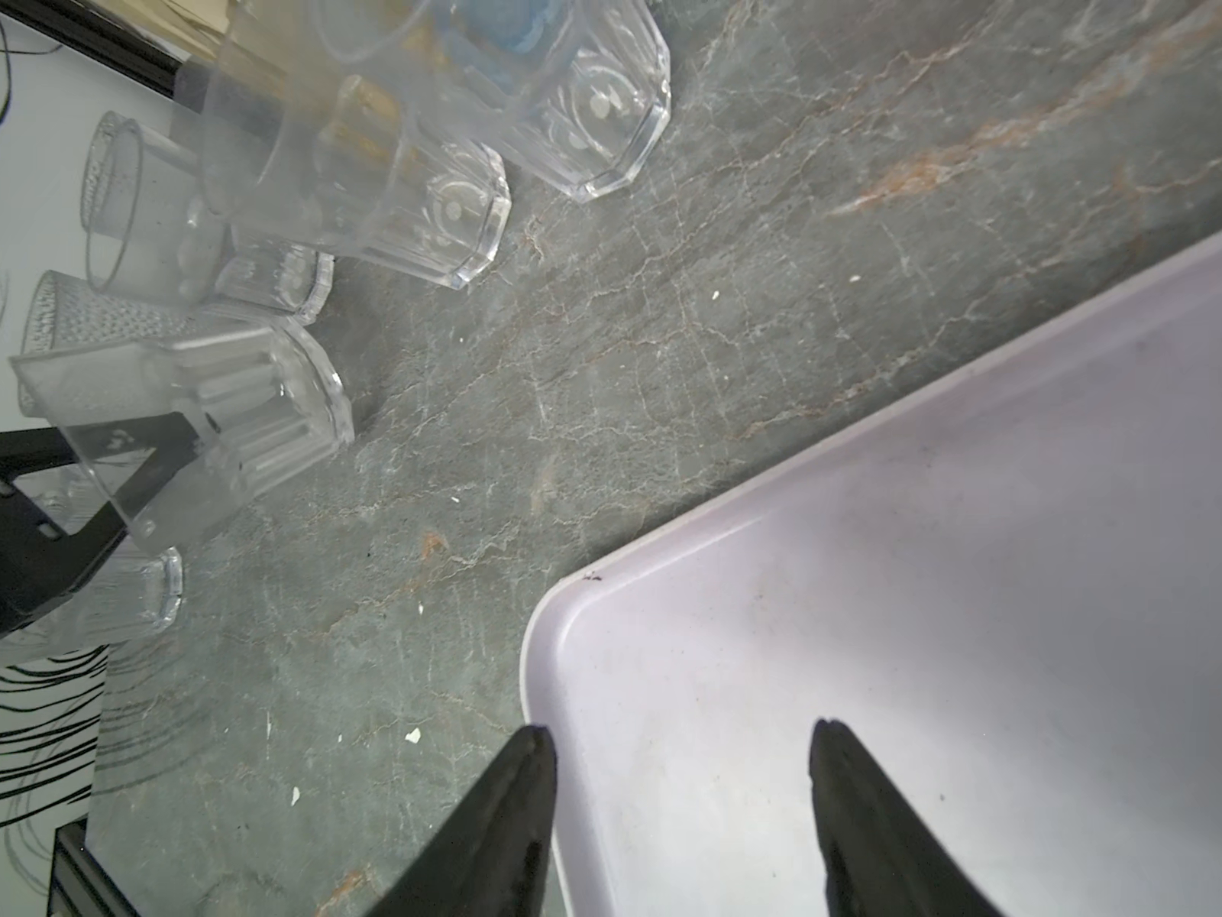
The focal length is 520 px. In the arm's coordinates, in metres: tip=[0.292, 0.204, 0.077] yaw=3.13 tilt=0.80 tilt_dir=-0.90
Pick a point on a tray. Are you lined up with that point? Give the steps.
Tray: at (1074, 557)
Going straight down, the gripper lands at: (799, 664)
Error right in the image ≈ 0.067 m
Error up in the image ≈ 0.031 m
Image right, in the arm's axes = (cos(yaw), sin(yaw)) = (cos(3.13), sin(3.13)) = (-1.000, 0.012)
Image up, in the arm's axes = (-sin(yaw), cos(yaw)) = (-0.012, -1.000)
Move = error right * image right + error up * image up = 0.067 * (-1.000, 0.012) + 0.031 * (-0.012, -1.000) = (-0.067, -0.030) m
Target = tip + move = (0.292, 0.204) + (-0.067, -0.030) = (0.225, 0.174) m
Distance to move = sqrt((-0.067)^2 + (-0.030)^2) = 0.073 m
Lined up (within 0.02 m)? 0.073 >= 0.02, so no
